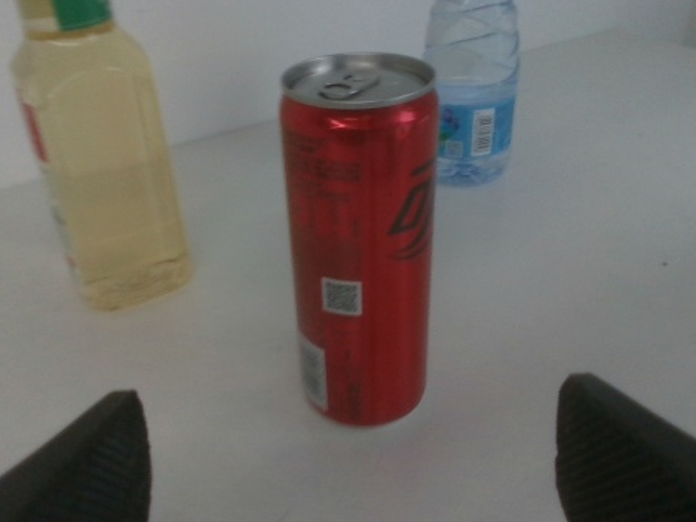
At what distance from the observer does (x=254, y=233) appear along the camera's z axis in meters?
0.457

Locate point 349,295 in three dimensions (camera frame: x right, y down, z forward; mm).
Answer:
(1, 13, 252)

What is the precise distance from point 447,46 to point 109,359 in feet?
0.921

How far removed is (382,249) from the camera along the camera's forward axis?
23.9 centimetres

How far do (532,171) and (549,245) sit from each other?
0.111 metres

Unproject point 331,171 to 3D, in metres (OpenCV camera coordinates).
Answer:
(-0.005, -0.029, 0.219)

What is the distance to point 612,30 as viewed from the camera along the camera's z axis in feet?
2.680

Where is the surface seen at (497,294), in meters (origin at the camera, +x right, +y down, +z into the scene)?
(0.084, 0.019, 0.378)

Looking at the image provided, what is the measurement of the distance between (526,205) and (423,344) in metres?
0.210

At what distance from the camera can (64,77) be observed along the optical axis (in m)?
0.303

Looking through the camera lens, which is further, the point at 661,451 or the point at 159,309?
the point at 159,309

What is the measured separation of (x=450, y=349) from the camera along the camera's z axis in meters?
0.341

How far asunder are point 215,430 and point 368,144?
15.8 centimetres

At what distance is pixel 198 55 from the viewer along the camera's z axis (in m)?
0.553

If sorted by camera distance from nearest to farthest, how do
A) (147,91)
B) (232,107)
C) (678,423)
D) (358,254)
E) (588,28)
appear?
(358,254)
(678,423)
(147,91)
(232,107)
(588,28)

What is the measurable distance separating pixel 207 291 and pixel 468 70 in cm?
21.7

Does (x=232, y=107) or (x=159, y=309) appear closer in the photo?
(x=159, y=309)

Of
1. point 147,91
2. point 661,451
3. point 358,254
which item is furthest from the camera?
point 147,91

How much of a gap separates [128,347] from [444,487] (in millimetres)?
183

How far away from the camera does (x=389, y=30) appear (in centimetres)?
64.1

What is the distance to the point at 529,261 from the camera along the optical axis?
1.329 ft

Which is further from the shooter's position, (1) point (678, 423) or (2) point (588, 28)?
(2) point (588, 28)

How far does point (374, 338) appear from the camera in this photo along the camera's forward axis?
0.870 ft
